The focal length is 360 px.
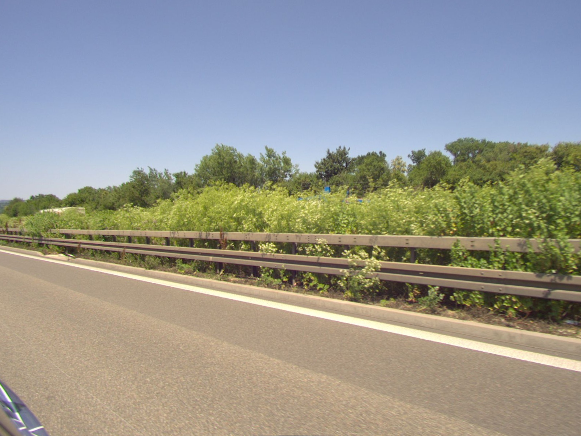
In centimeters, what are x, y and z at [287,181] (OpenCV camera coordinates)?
(-35, -440, 4521)

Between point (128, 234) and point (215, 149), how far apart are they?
134ft

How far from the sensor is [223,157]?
48619 millimetres

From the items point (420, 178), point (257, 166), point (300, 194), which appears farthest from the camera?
point (257, 166)

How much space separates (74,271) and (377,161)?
29826mm

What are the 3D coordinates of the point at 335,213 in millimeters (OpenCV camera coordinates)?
(882, -85, 7094)

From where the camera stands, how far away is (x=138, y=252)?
38.2 feet

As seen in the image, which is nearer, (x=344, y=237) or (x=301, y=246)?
(x=344, y=237)

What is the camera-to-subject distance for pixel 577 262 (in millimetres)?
4429

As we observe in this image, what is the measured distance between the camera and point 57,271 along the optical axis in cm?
1152

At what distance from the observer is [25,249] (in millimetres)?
19932

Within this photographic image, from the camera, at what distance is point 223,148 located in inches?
1982

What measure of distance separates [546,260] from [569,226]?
20.0 inches

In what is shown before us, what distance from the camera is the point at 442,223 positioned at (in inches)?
244

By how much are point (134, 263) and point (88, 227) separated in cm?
849

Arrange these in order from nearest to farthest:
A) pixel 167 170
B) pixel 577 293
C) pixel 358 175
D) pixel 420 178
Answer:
pixel 577 293 → pixel 420 178 → pixel 358 175 → pixel 167 170

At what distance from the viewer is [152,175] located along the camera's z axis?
67.9 m

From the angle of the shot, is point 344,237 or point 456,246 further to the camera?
point 344,237

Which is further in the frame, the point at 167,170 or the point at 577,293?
the point at 167,170

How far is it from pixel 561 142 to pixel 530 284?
92.0 ft

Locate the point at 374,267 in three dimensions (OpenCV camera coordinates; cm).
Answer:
(131, 76, 566)

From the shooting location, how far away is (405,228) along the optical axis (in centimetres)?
681

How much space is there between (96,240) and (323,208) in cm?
1257
